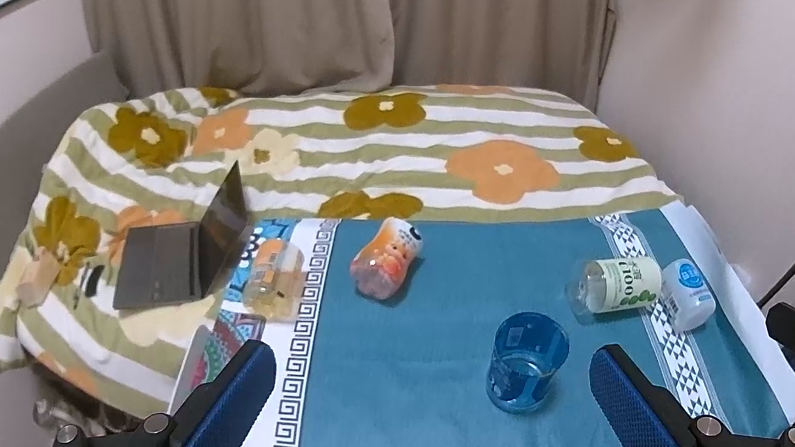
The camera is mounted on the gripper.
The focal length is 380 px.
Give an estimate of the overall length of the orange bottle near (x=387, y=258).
3.9 in.

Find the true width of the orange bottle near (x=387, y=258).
2.2 in.

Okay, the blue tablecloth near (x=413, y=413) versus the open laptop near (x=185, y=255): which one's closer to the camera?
The blue tablecloth.

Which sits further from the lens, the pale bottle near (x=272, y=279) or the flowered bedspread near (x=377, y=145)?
The flowered bedspread.

